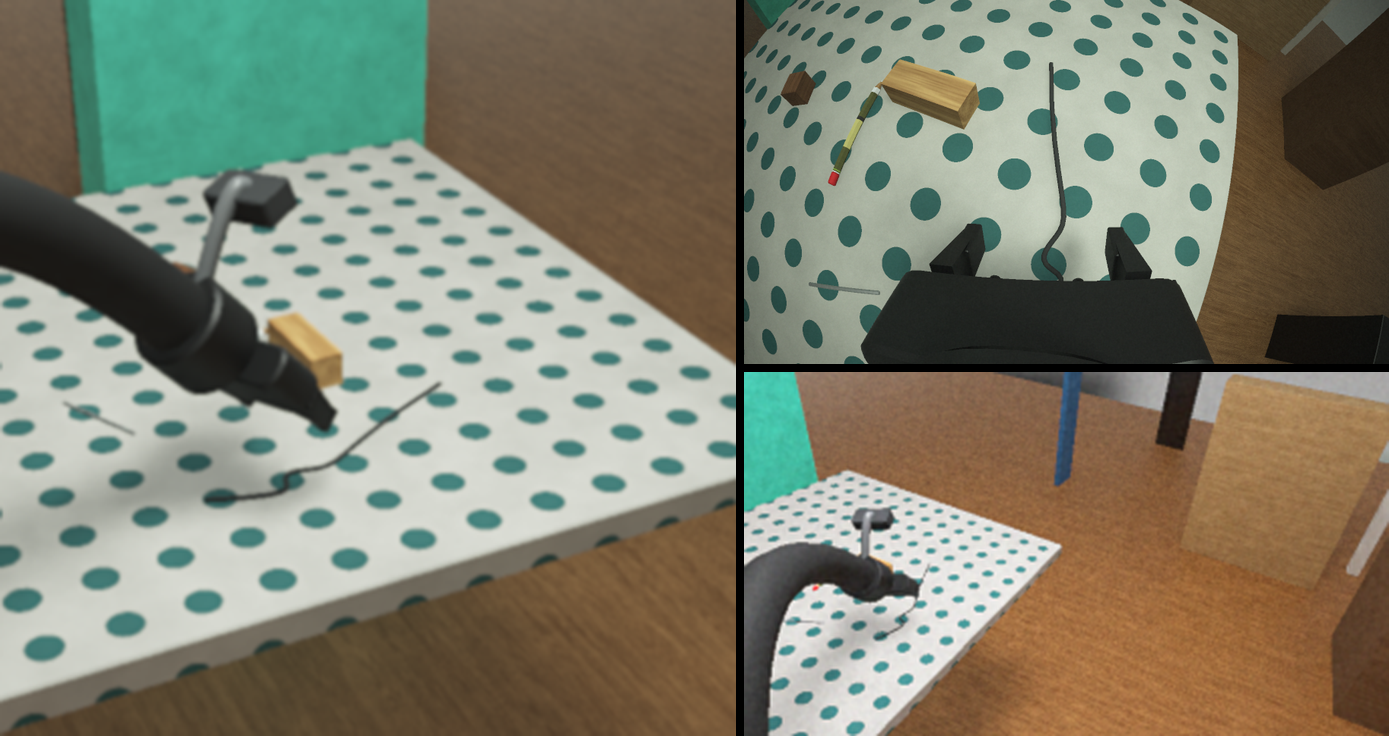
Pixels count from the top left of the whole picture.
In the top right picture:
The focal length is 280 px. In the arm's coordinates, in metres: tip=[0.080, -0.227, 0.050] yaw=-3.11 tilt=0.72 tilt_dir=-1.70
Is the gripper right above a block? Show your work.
Block: pixel (932, 92)
Going straight down, the gripper lands at: (1038, 247)
Error right in the picture ≈ -0.095 m
Error up in the picture ≈ 0.114 m
Picture right, in the arm's axes = (cos(yaw), sin(yaw)) = (cos(-3.11), sin(-3.11)) = (-1.000, -0.032)
Picture up, in the arm's axes = (-sin(yaw), cos(yaw)) = (0.032, -1.000)
Move = error right × picture right + error up × picture up = -0.095 × (-1.000, -0.032) + 0.114 × (0.032, -1.000) = (0.099, -0.111) m
New position = tip + move = (0.080, -0.227) + (0.099, -0.111) = (0.179, -0.338) m
Distance to move = √(0.099² + (-0.111)²) = 0.149 m
Lined up (within 0.02 m)? 0.149 ≥ 0.02, so no
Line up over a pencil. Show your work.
Pencil: pixel (853, 134)
Going straight down, the gripper lands at: (1038, 247)
Error right in the picture ≈ -0.180 m
Error up in the picture ≈ 0.086 m
Picture right, in the arm's axes = (cos(yaw), sin(yaw)) = (cos(-3.11), sin(-3.11)) = (-1.000, -0.032)
Picture up, in the arm's axes = (-sin(yaw), cos(yaw)) = (0.032, -1.000)
Move = error right × picture right + error up × picture up = -0.180 × (-1.000, -0.032) + 0.086 × (0.032, -1.000) = (0.183, -0.080) m
New position = tip + move = (0.080, -0.227) + (0.183, -0.080) = (0.263, -0.307) m
Distance to move = √(0.183² + (-0.080)²) = 0.200 m
Lined up before the move (within 0.02 m)? 0.200 ≥ 0.02, so no
